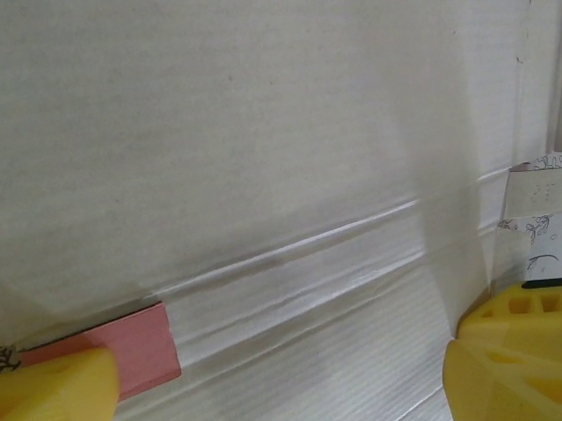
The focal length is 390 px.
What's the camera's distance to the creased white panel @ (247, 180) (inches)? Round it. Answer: around 4 inches
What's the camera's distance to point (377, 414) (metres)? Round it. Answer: around 0.17 metres
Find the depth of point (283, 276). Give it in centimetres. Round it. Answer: around 12 centimetres
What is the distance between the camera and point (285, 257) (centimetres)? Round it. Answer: around 12 centimetres
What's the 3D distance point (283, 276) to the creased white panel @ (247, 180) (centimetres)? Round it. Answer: around 3 centimetres
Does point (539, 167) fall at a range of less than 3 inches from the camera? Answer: no
